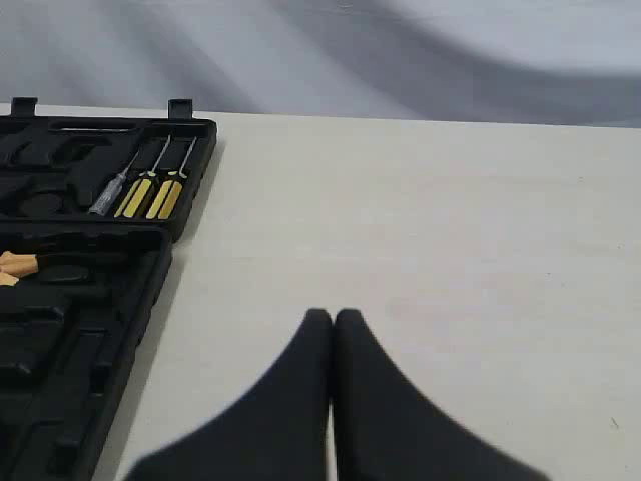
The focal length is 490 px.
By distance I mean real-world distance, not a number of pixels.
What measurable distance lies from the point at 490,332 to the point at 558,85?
0.707 m

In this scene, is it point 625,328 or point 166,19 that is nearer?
point 625,328

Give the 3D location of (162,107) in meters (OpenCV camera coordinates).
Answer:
(-0.320, -0.231, 1.014)

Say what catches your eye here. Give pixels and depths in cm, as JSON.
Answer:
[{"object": "toolbox", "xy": [60, 402], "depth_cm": 28.2}]

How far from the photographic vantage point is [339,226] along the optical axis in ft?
1.530

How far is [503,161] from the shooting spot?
1.922ft

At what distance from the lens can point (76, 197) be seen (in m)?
0.451

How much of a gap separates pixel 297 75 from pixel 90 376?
0.769 metres

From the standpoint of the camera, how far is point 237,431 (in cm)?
6.5

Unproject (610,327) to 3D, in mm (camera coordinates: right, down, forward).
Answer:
(214, 78, 366)

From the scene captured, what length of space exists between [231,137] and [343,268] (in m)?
0.290

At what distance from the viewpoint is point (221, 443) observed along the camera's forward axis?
0.061 metres

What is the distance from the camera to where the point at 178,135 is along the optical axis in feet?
1.905

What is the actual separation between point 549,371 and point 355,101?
0.735 m

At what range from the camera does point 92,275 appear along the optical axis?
376mm

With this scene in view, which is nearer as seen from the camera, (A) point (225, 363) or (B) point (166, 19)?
(A) point (225, 363)

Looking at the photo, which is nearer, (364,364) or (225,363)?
(364,364)

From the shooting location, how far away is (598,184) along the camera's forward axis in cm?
54.4
